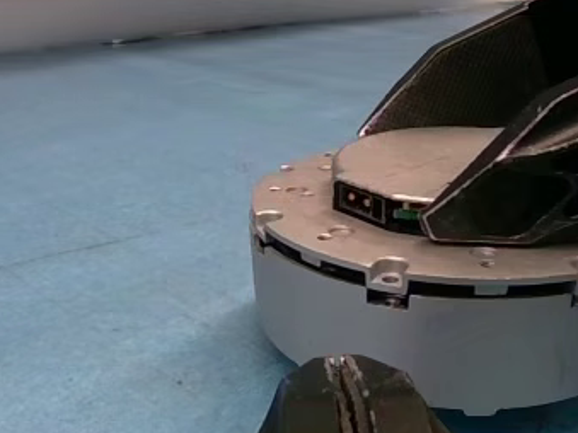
Seen from the camera, the surface at column 29, row 341 lies further off than the surface at column 295, row 259 by about 3.4 cm.
In camera coordinates, the motor housing @ column 466, row 323 has a depth of 12.0 cm.
Looking at the surface at column 386, row 261 and the surface at column 220, row 150, the one further back is the surface at column 220, row 150.
For the surface at column 12, row 207 versus the surface at column 549, row 210, the deeper object is the surface at column 12, row 207.
Seen from the camera, the surface at column 181, row 251 lies at a depth of 22.6 cm.
In the real scene, the surface at column 181, row 251 and the surface at column 549, row 210 are separated by 13.3 cm, point to point.
